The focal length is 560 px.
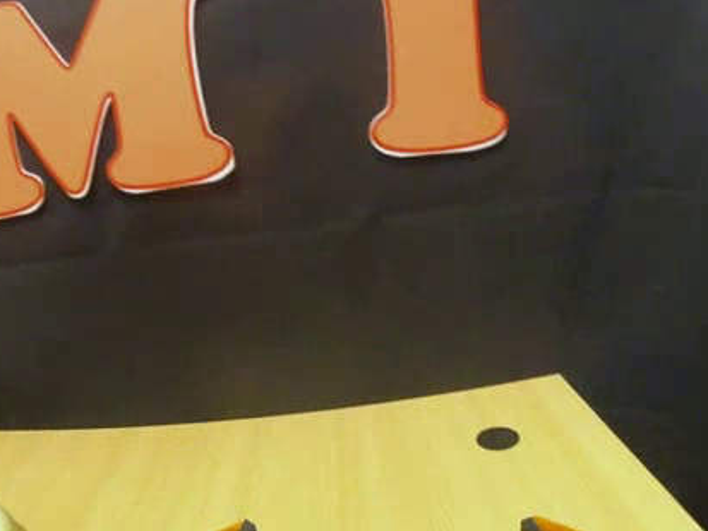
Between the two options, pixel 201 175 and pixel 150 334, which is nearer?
pixel 201 175

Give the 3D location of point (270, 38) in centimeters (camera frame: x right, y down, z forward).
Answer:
(-9.3, -28.3, 55.9)

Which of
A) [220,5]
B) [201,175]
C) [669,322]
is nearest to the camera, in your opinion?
[220,5]

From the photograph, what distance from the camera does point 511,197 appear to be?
25.81 inches

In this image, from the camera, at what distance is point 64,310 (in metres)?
0.671

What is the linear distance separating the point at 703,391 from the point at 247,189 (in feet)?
2.242

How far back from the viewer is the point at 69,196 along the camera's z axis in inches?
23.93

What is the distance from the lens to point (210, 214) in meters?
0.635

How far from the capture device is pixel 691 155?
0.611 m

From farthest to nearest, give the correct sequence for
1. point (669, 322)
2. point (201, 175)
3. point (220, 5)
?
point (669, 322) > point (201, 175) > point (220, 5)

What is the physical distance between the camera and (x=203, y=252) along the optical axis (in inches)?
25.73

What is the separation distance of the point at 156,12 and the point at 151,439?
2.080ft

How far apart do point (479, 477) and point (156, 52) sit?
2.102 ft

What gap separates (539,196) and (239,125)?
1.218 ft

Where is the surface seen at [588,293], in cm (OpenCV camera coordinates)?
(32.3, 4.2, 71.6)

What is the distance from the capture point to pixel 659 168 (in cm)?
64.7

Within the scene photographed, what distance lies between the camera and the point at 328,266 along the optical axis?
673 mm

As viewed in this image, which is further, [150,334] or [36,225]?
[150,334]

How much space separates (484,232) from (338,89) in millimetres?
262

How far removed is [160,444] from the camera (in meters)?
0.706

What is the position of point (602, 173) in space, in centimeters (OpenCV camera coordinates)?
(31.6, -13.6, 65.2)

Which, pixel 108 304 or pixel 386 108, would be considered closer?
pixel 386 108

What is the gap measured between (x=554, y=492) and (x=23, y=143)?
2.481 ft
